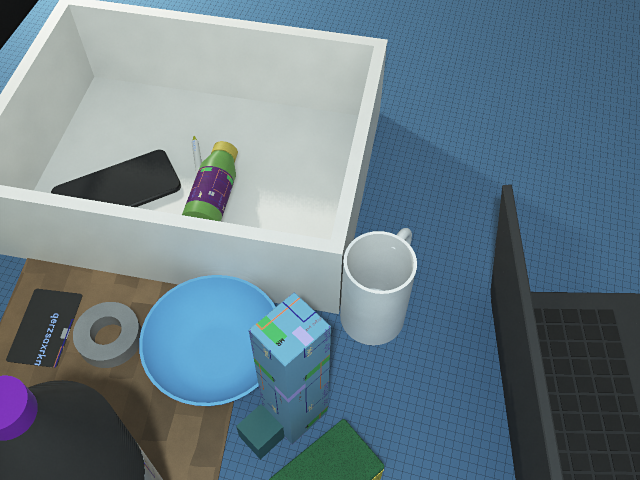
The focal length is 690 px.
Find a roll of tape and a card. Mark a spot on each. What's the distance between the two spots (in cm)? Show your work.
Roll of tape: at (100, 320), depth ≈ 71.6 cm
Card: at (44, 328), depth ≈ 72.6 cm
Difference across the image ≈ 6.3 cm
Depth difference = 72.6 − 71.6 = 1.0 cm
Straight-line distance = √(difference across the image² + depth difference²) = √(6.3² + 1.0²) = 6.4 cm
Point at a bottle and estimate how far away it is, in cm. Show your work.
Position in the image: (213, 183)
Edges: (196, 175), (231, 187)
Apparent size = √((231 − 196)² + (187 − 175)²) = 37 px
Actual size ≈ 4.2 cm
Depth = focal length × actual size ÷ apparent size = 690 × 4.2 ÷ 37 = 78.3 cm
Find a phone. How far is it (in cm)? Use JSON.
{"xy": [126, 182], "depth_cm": 82.4}
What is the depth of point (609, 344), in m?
0.709
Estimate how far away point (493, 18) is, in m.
1.007
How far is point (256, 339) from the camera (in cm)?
52.1
